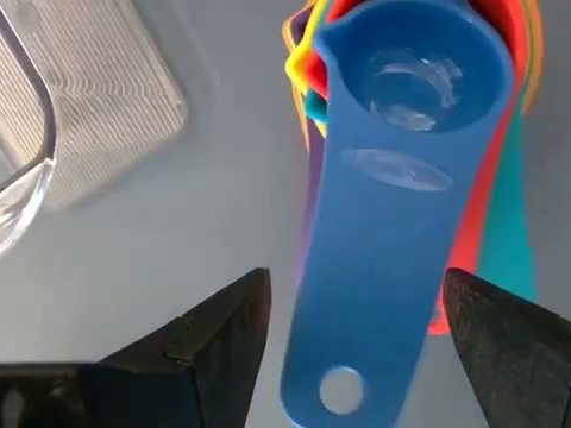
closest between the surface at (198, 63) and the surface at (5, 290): The surface at (198, 63)
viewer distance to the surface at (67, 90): 0.244 metres
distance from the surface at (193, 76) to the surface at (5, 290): 0.220 metres
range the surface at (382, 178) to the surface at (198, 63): 0.158 metres
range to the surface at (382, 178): 0.095 metres
